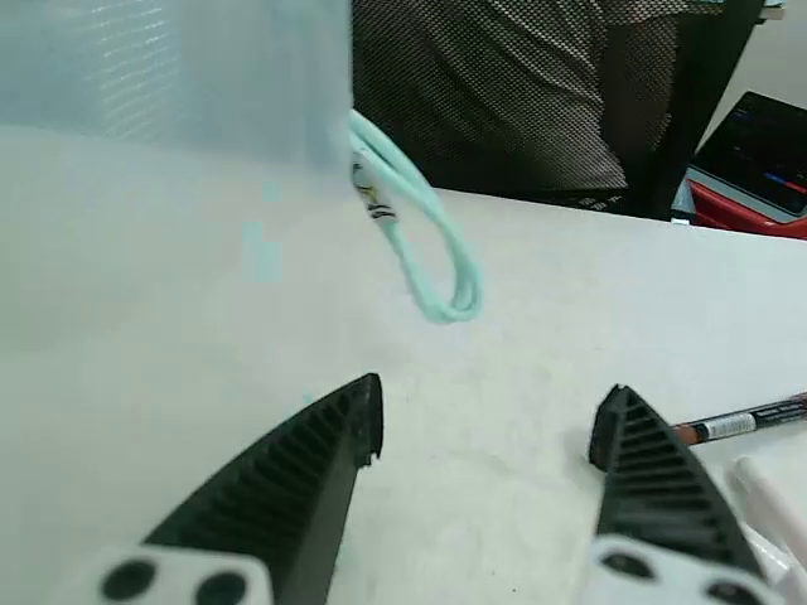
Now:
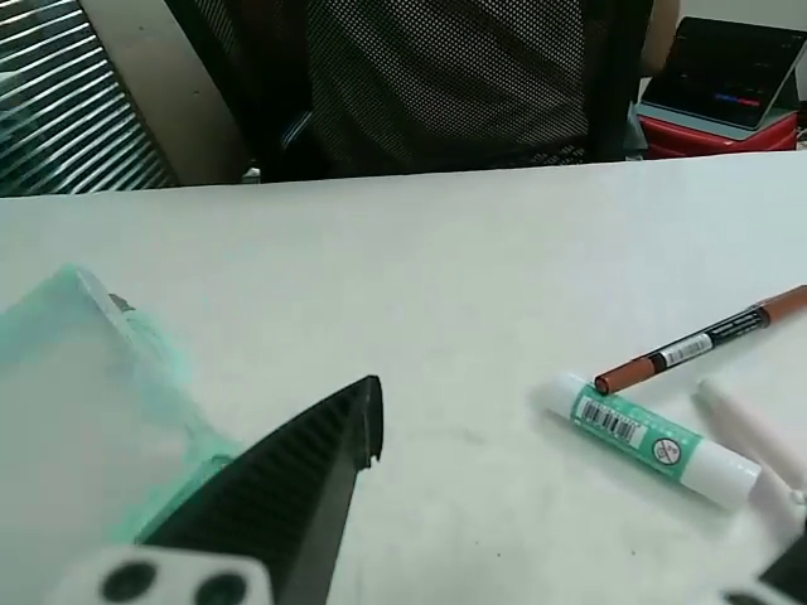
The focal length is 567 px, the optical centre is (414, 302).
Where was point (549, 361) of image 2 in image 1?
[588, 406]
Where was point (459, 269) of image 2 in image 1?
[509, 295]
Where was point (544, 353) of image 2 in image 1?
[583, 397]
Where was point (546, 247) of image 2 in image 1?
[598, 292]
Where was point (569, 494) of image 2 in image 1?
[592, 545]
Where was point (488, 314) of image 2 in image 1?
[532, 346]
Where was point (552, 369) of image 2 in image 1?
[590, 416]
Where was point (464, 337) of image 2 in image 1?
[506, 364]
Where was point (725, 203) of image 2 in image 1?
[782, 285]
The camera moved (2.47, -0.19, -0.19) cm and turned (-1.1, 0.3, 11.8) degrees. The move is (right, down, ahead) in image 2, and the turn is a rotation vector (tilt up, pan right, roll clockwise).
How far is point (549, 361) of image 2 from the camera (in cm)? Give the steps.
Same point in image 1: (588, 406)
Lens distortion: small
With the camera's turn undone = (588, 406) rotated by (1.1, -0.3, -11.8) degrees = (601, 357)
Parallax in x = 601 - 549 = 52 px
Pixels from centre = 601 - 414 = 187 px
Depth = (focal length · move right - pixels from centre · move ahead) / parallax = (567 · 2.47 - 187 · (-0.19)) / 52 = (1400.49 - (-35.53)) / 52 = 1436.02 / 52 = 27.6 cm
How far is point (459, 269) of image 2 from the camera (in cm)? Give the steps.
Same point in image 1: (509, 295)
Lens distortion: small
With the camera's turn undone = (509, 295) rotated by (1.1, -0.3, -11.8) degrees = (501, 265)
Parallax in x = 501 - 459 = 42 px
Pixels from centre = 501 - 414 = 87 px
Depth = (focal length · move right - pixels from centre · move ahead) / parallax = (567 · 2.47 - 87 · (-0.19)) / 42 = (1400.49 - (-16.53)) / 42 = 1417.02 / 42 = 33.7 cm
